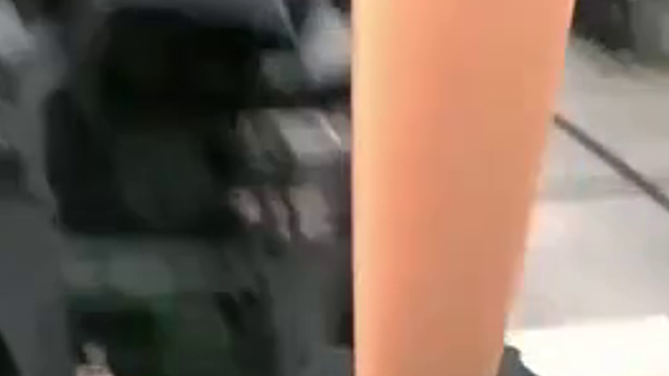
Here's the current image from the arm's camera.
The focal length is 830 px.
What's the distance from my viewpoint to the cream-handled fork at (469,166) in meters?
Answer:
0.07 m.
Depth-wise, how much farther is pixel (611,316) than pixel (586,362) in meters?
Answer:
1.62 m.
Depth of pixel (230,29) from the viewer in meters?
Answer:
0.21 m.
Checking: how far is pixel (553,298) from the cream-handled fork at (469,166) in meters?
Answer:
2.40 m.
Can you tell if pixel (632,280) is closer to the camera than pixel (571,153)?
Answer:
Yep.
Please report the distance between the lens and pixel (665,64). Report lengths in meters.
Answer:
4.48 m.
